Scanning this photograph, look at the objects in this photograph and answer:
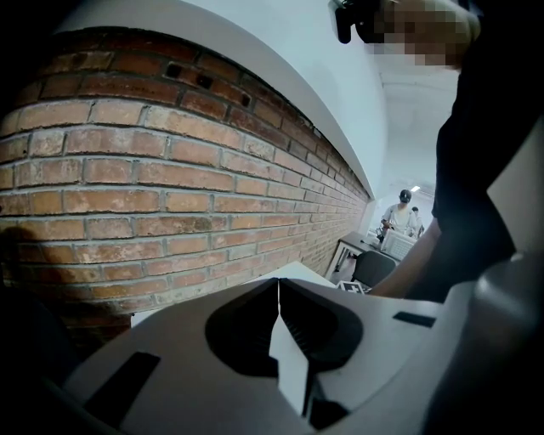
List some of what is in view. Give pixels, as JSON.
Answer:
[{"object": "brick wall", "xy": [127, 196]}]

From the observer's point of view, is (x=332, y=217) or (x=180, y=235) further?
(x=332, y=217)

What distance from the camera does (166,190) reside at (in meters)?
0.235

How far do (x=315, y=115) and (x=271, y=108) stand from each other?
0.499 feet

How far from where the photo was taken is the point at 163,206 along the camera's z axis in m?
0.240

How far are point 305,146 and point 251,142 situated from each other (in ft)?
0.886

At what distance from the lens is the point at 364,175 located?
898 millimetres

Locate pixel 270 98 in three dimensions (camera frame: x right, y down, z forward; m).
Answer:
(-0.008, -0.370, 0.317)

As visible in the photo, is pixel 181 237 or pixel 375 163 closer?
pixel 181 237

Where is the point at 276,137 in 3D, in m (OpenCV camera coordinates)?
(0.011, -0.267, 0.388)

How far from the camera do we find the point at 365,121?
1.857ft

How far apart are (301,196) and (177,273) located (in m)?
0.565

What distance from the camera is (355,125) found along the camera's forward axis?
0.473 m

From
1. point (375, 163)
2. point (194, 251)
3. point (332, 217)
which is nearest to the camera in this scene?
point (194, 251)

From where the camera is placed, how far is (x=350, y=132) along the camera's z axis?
0.455 metres

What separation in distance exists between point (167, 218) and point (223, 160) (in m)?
0.201

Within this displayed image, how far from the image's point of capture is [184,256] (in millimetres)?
306

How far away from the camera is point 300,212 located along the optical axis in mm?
634
